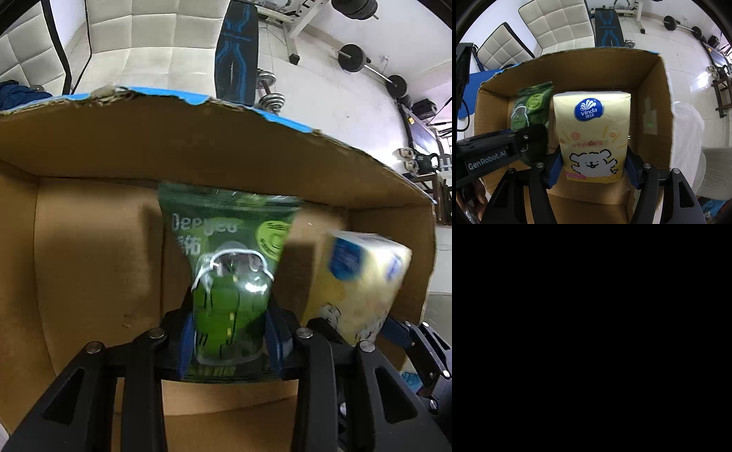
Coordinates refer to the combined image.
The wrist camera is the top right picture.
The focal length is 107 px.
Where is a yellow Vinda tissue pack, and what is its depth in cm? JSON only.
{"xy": [592, 130], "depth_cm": 8.0}
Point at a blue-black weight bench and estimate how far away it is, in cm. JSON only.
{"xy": [608, 27], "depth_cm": 80.3}
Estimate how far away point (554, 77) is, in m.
0.129
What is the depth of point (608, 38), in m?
0.816
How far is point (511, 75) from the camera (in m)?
0.107
